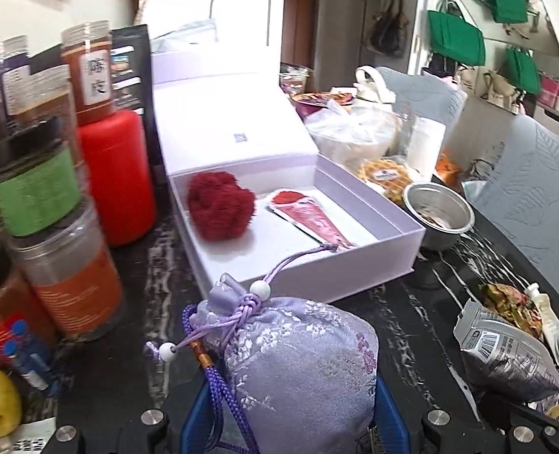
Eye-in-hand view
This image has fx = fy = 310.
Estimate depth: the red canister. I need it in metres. 0.303 m
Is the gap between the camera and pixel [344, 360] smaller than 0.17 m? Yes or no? yes
